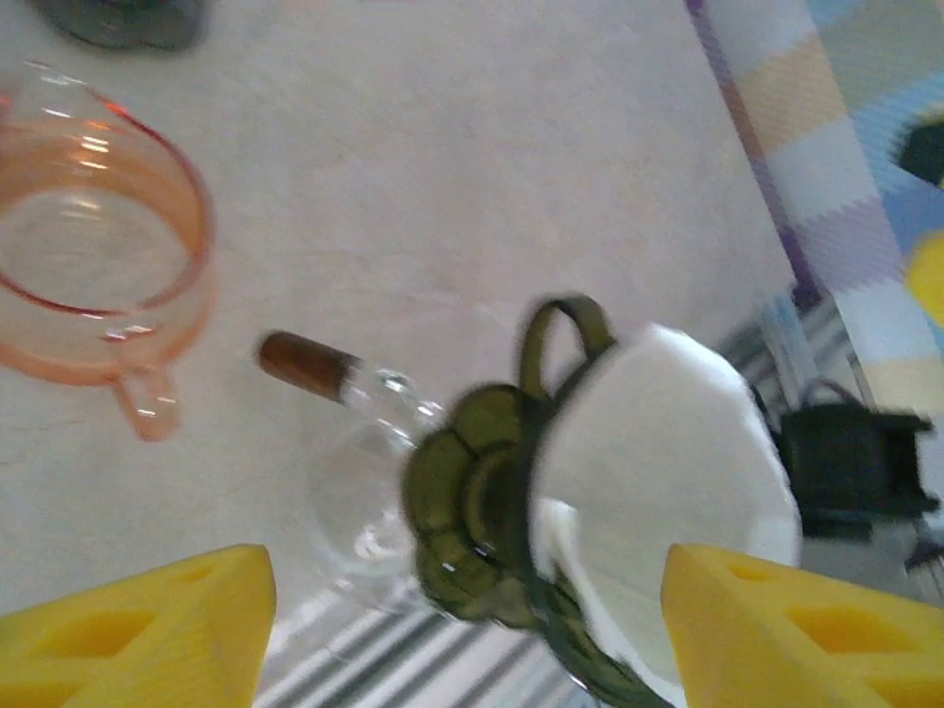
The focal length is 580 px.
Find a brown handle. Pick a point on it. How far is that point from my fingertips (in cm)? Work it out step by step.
Where the fingertips would meet: pixel (468, 574), depth ≈ 9.3 cm
Brown handle: pixel (297, 360), depth ≈ 24.6 cm
Ahead = object depth - fingertip depth = 24.6 - 9.3 = 15.3 cm
Right of the fingertips ≈ -7.1 cm
Down from the fingertips ≈ -3.3 cm
Straight-line distance = √(ahead² + right² + down²) = √(15.3² + (-7.1)² + (-3.3)²) = 17.2 cm
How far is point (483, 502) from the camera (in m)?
0.22
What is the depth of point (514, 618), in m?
0.22
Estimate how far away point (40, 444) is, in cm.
24.4
